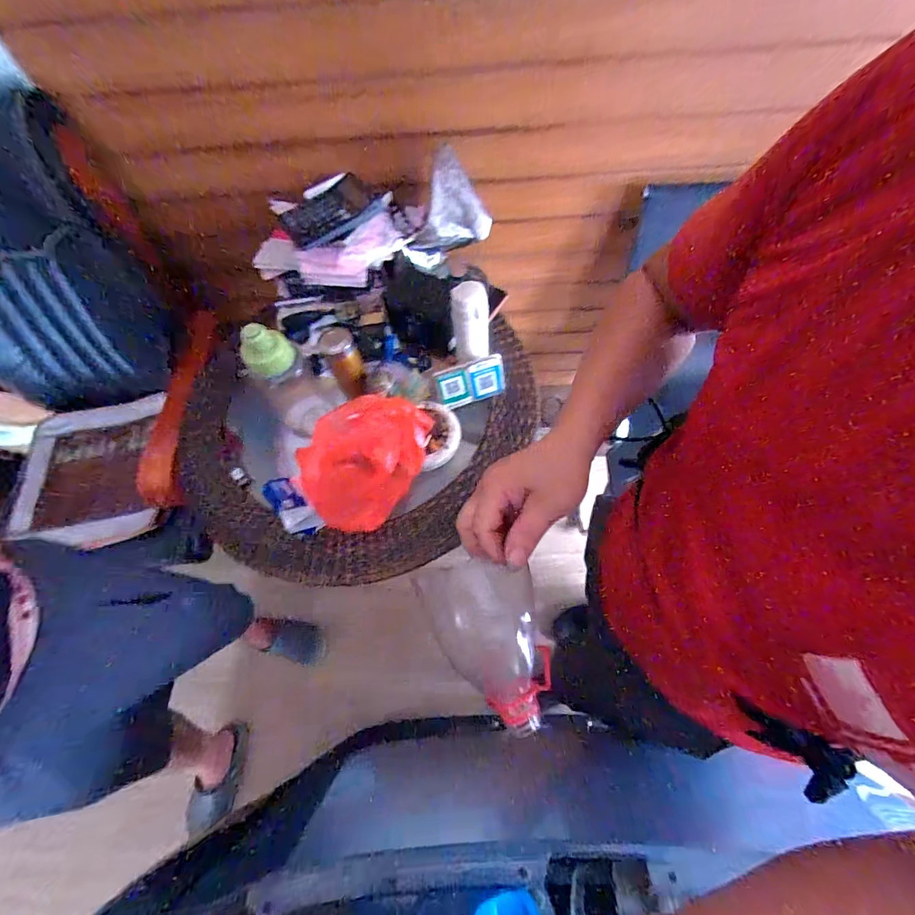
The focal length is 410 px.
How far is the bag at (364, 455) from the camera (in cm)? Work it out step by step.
Endpoints: (365, 395), (365, 532)
True span ~ 26.0 cm
Span in the image = 532 - 395 = 137 px
Depth = focal length * true span / span in the image = 410 * 26.0 / 137 = 77.8 cm
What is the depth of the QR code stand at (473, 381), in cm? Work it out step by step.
Endpoints: (435, 392), (504, 372)
True span ~ 15.3 cm
Span in the image = sqrt((504 - 435)**2 + (392 - 372)**2) = 72 px
Depth = focal length * true span / span in the image = 410 * 15.3 / 72 = 87.1 cm
